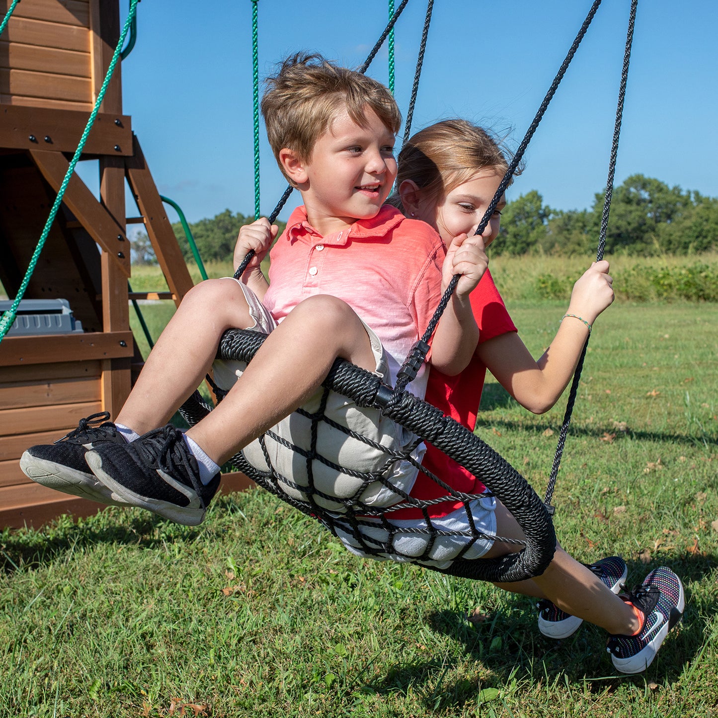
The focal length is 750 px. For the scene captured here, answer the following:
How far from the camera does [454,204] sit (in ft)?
6.77

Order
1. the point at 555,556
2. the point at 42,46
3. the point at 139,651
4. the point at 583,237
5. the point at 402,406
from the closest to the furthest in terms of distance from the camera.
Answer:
the point at 402,406, the point at 555,556, the point at 139,651, the point at 42,46, the point at 583,237

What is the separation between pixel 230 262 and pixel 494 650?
2838 cm

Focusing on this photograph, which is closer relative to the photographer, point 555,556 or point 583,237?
point 555,556

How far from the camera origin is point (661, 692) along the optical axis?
240 centimetres

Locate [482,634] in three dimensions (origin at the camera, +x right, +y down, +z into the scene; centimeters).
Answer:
(45, 101, 273)

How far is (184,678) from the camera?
2.47m

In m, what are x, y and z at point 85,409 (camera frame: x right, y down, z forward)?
(-1.48, 0.27, 4.05)

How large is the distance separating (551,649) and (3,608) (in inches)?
84.5

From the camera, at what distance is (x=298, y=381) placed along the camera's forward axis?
1463 mm

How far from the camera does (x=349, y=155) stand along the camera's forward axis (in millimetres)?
1951

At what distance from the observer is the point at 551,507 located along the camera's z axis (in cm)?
186

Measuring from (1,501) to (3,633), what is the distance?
1.25 metres

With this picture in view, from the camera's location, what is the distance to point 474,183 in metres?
2.04

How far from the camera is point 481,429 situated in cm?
572

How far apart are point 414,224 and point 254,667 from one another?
1.59 m

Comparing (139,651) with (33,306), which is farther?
(33,306)

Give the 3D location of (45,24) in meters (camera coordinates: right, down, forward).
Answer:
(-1.64, -1.75, 3.91)

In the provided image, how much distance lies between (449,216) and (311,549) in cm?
195

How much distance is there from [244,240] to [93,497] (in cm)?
92

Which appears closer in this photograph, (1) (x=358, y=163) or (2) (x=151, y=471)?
(2) (x=151, y=471)

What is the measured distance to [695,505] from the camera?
3.88m

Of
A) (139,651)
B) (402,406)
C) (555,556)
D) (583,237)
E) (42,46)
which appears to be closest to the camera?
(402,406)
